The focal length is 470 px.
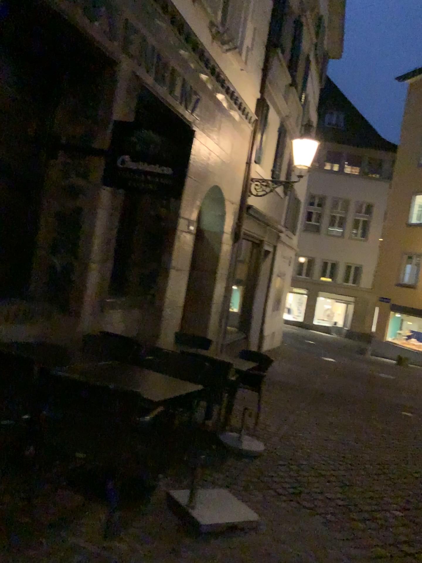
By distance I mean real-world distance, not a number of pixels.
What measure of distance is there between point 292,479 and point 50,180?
3.41 metres

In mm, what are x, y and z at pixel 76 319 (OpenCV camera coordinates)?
(-1257, 410, 4391)

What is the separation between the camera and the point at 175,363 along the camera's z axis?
13.8 ft

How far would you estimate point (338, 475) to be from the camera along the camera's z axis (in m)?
3.97

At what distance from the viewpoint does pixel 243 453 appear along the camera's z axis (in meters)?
4.15

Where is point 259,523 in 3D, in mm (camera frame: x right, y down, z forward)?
(302, 1522, 2859)

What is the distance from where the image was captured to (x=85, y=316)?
4.45 meters

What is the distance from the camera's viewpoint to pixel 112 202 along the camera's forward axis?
15.3 feet

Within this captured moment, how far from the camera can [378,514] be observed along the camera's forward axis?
10.8ft

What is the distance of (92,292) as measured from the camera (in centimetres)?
449

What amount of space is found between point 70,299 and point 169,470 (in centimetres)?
189

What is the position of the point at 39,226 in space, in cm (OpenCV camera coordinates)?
(-162, -46, 442)

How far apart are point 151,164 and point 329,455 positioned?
319 centimetres

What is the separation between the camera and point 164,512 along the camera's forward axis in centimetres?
278

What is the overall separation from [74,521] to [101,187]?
295 centimetres

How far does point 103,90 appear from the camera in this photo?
14.3ft
